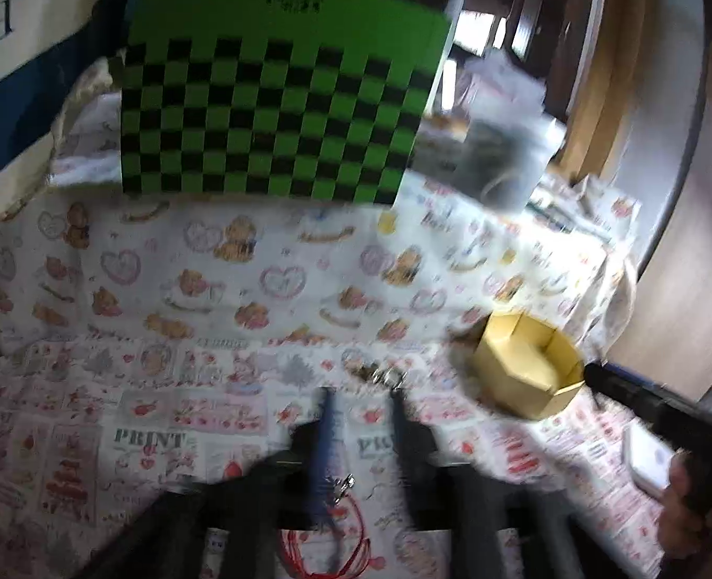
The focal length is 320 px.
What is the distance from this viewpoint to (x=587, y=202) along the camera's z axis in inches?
15.50

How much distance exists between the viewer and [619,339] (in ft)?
1.23

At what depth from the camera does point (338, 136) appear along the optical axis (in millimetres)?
168

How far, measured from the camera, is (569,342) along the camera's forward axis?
0.994 feet

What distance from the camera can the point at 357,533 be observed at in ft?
0.51

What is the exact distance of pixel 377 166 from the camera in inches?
7.29

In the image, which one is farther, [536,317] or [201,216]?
[536,317]

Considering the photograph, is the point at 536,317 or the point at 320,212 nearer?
the point at 320,212

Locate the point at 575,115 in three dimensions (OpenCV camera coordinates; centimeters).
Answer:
(34.5, -28.6, 37.2)

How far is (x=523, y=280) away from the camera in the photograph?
307 mm

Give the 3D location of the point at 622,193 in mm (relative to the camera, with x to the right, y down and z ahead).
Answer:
(390, -152, 340)

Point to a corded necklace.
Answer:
[329, 547]

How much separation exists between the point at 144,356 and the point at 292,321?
0.13 metres

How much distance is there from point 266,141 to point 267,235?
0.07 m

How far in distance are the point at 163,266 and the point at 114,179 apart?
7.6cm

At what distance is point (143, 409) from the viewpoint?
0.18 meters

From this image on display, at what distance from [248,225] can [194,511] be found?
0.19m
